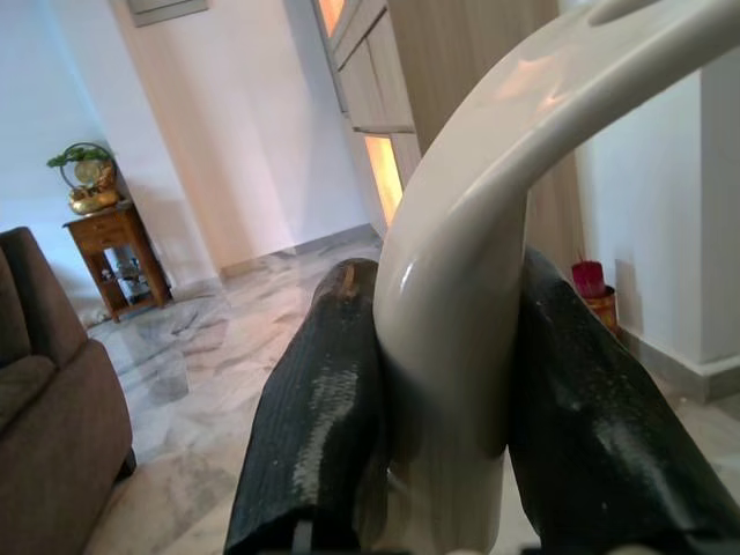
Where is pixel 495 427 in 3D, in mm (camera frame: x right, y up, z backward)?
(19, -24, -71)

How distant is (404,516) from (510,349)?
0.036m

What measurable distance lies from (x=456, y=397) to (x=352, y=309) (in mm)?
19

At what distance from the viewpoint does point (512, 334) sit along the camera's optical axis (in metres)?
0.065

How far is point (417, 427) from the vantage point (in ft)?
0.225

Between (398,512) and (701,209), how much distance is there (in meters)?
1.083

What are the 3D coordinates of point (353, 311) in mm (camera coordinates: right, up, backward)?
(-3, -6, -68)

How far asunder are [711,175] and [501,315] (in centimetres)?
107.5

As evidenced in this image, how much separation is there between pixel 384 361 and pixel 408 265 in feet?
0.049

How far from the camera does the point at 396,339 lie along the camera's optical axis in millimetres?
64

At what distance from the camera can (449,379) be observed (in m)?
0.064

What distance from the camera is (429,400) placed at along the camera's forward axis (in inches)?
2.60

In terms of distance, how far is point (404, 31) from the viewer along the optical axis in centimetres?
112.8

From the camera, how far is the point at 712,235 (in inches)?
37.20

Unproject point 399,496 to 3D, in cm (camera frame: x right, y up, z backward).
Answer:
(0.5, -3.7, -7.7)

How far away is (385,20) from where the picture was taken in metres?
1.168

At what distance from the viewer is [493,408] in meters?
0.068
